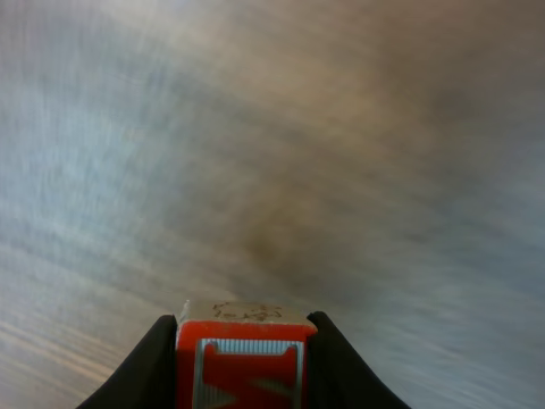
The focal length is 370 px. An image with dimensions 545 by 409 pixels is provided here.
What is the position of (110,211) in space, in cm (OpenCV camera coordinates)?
(-5.3, 0.2, 11.6)

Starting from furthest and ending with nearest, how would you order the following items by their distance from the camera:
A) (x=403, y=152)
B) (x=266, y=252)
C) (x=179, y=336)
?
(x=266, y=252)
(x=403, y=152)
(x=179, y=336)

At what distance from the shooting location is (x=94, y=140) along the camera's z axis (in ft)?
0.34

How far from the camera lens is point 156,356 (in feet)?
0.23

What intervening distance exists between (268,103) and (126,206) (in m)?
0.06

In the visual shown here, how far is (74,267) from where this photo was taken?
0.428 ft

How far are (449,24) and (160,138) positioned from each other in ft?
0.25

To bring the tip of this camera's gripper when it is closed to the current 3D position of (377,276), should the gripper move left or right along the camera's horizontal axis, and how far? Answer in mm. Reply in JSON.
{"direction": "right", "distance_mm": 39}

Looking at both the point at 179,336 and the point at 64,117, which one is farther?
the point at 64,117

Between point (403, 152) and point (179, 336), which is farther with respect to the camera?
point (403, 152)

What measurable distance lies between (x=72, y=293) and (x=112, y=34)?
3.88 inches

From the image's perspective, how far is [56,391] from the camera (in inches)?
6.82

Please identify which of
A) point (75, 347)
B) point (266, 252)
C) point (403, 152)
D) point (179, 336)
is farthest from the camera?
point (75, 347)

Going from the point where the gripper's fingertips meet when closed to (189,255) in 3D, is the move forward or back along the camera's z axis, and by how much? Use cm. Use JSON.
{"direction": "forward", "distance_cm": 2.5}

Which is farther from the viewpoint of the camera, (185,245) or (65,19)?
(185,245)

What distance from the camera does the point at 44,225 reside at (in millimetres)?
123

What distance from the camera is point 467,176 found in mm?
96

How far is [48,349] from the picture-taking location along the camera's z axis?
15.7 centimetres

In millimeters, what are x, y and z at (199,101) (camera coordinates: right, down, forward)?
(-19, -27, 96)

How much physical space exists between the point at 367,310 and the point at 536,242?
1.98 inches

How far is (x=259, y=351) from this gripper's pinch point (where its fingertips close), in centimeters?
1.9

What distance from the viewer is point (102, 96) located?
0.321 feet

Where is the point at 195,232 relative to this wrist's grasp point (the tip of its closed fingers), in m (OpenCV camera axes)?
(-0.017, -0.025, 0.021)

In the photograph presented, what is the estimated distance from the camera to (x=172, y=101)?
96 millimetres

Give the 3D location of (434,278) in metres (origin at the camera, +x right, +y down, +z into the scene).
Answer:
(0.048, 0.022, 0.112)

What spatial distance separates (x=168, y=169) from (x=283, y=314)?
52 mm

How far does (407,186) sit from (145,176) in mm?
74
